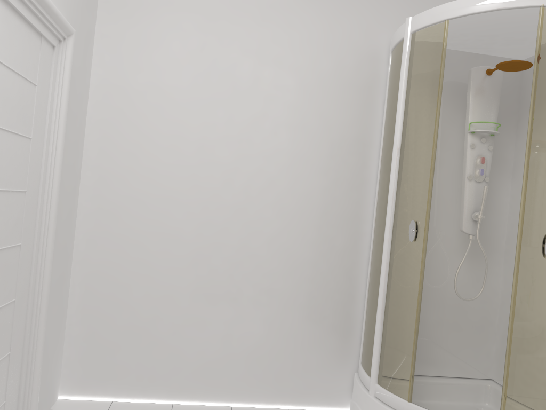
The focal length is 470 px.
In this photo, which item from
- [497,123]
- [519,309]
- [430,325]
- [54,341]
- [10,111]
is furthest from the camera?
[430,325]

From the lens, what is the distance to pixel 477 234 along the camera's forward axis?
264cm

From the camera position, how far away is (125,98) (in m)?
2.65

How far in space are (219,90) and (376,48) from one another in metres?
0.97

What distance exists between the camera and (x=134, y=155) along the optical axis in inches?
105

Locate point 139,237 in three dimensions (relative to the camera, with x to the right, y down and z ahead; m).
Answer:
(-0.75, 0.18, 2.66)

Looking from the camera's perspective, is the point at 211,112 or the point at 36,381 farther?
the point at 211,112

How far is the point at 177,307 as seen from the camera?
2696mm

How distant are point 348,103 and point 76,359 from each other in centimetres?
213

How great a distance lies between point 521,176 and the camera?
2837 millimetres

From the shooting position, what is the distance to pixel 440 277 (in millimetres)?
2873

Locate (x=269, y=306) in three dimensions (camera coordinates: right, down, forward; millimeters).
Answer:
(-20, 594, 2765)

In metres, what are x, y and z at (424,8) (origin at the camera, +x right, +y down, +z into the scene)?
(0.92, -1.19, 2.87)

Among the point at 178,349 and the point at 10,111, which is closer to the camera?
the point at 10,111

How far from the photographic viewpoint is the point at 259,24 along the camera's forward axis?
274 centimetres

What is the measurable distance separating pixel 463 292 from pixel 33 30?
2.63 metres

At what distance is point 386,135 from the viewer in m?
2.69

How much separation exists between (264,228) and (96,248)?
0.95 metres

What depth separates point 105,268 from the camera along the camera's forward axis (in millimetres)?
2643

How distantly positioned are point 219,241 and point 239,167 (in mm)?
436

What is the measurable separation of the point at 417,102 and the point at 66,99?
5.46ft

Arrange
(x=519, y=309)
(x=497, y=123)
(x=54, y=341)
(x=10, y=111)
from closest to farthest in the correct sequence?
1. (x=10, y=111)
2. (x=519, y=309)
3. (x=54, y=341)
4. (x=497, y=123)

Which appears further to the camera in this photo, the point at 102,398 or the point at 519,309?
the point at 102,398
